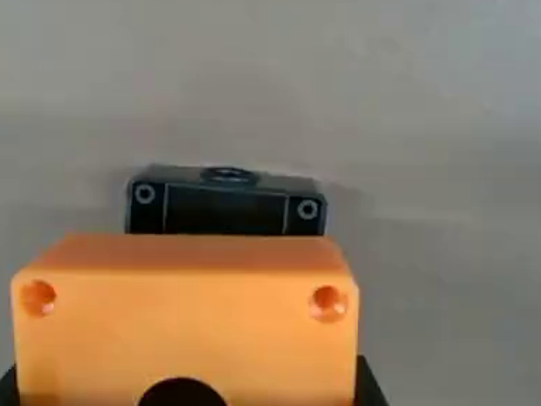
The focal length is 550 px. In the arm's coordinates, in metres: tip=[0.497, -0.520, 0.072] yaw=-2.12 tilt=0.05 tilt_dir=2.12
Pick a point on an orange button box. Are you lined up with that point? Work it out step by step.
Orange button box: pixel (183, 375)
Going straight down, the gripper lands at: (196, 368)
Gap right in the picture ≈ 0.000 m
Gap up in the picture ≈ 0.017 m
Picture right, in the arm's axes = (cos(yaw), sin(yaw)) = (cos(-2.12), sin(-2.12)) = (-0.522, -0.853)
Picture up, in the arm's axes = (-sin(yaw), cos(yaw)) = (0.853, -0.522)
Move = gap right × picture right + gap up × picture up = 0.000 × (-0.522, -0.853) + 0.017 × (0.853, -0.522) = (0.015, -0.009) m
Target = tip + move = (0.497, -0.520) + (0.015, -0.009) = (0.512, -0.529) m
Distance to move = √(0.015² + (-0.009)²) = 0.017 m
Lined up (within 0.02 m)? 0.017 < 0.02, so yes
